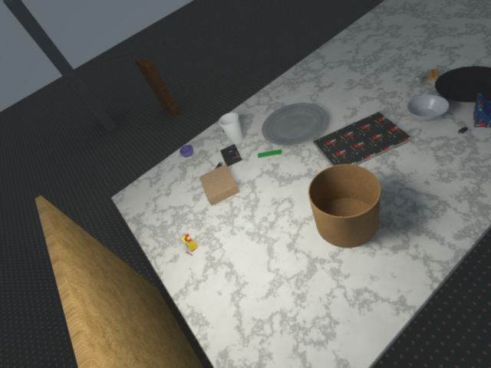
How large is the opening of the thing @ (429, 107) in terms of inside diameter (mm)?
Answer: 106 millimetres
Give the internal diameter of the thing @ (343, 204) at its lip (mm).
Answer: 151 millimetres
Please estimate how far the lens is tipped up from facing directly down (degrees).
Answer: 45°
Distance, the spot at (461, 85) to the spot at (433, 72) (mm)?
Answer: 104 millimetres
